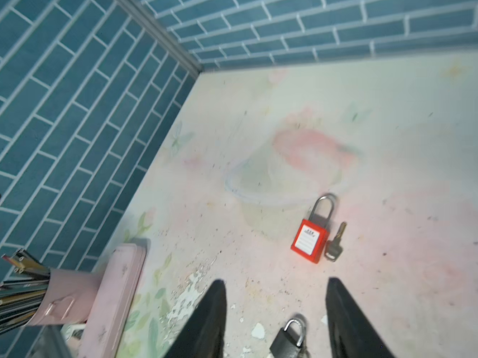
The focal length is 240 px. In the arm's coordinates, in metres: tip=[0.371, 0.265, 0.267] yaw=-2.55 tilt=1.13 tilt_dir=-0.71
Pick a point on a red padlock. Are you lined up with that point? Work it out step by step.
Red padlock: at (313, 233)
Where the gripper would land if lowered straight down: (379, 314)
Gap right in the picture ~ -0.062 m
Gap up in the picture ~ 0.091 m
Picture right, in the arm's axes = (cos(yaw), sin(yaw)) = (cos(-2.55), sin(-2.55)) = (-0.830, -0.558)
Picture up, in the arm's axes = (-sin(yaw), cos(yaw)) = (0.558, -0.830)
Move = gap right * picture right + gap up * picture up = -0.062 * (-0.830, -0.558) + 0.091 * (0.558, -0.830) = (0.102, -0.041) m
Target = tip + move = (0.371, 0.265) + (0.102, -0.041) = (0.473, 0.224) m
Distance to move = sqrt(0.102**2 + (-0.041)**2) = 0.110 m
Lined up (within 0.02 m)? 0.110 >= 0.02, so no
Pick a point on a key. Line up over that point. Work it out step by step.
Key: at (332, 251)
Where the gripper would land if lowered straight down: (379, 314)
Gap right in the picture ~ -0.044 m
Gap up in the picture ~ 0.071 m
Picture right, in the arm's axes = (cos(yaw), sin(yaw)) = (cos(-2.55), sin(-2.55)) = (-0.830, -0.558)
Picture up, in the arm's axes = (-sin(yaw), cos(yaw)) = (0.558, -0.830)
Move = gap right * picture right + gap up * picture up = -0.044 * (-0.830, -0.558) + 0.071 * (0.558, -0.830) = (0.076, -0.034) m
Target = tip + move = (0.371, 0.265) + (0.076, -0.034) = (0.447, 0.231) m
Distance to move = sqrt(0.076**2 + (-0.034)**2) = 0.083 m
Already lined up (within 0.02 m)? 0.083 >= 0.02, so no
